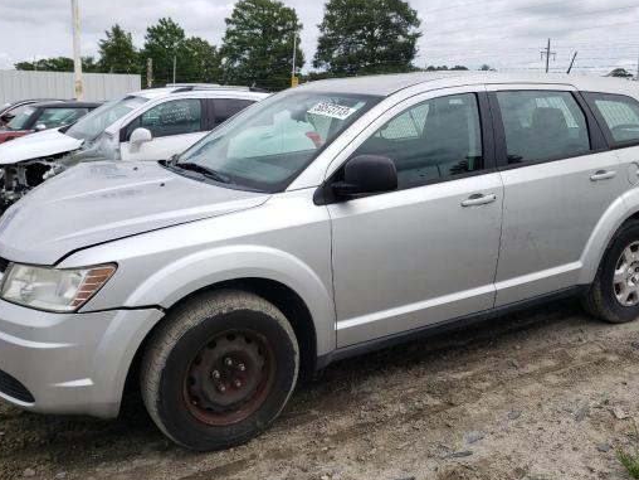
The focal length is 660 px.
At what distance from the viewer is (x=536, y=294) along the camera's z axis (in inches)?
163

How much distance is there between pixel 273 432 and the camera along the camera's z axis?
3.35 metres

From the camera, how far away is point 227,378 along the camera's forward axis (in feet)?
10.1

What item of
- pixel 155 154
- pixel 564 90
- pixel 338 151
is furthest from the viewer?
pixel 155 154

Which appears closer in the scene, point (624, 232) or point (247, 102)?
point (624, 232)

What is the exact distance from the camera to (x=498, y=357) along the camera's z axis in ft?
14.0

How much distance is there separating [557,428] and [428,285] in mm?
971

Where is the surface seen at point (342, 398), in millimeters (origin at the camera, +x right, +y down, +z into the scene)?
(130, 883, 3719)

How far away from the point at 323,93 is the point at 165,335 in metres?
1.80

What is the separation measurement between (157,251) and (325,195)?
0.88 m

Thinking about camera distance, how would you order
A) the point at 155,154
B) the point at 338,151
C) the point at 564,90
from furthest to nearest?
the point at 155,154
the point at 564,90
the point at 338,151

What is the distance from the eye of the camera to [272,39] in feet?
226

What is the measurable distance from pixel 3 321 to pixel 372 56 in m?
59.5

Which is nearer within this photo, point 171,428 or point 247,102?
point 171,428

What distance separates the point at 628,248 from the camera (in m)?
4.56

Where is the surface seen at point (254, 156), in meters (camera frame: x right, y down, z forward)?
(-0.36, -0.46, 3.69)

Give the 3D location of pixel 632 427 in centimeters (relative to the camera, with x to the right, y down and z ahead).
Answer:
(160, 96, 339)

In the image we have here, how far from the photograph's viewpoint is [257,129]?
13.0ft

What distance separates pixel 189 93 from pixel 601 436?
20.4ft

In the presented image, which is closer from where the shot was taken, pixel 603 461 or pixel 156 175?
pixel 603 461

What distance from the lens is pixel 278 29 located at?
69579 millimetres

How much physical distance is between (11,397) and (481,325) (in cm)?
315

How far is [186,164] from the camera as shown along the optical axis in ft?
12.9
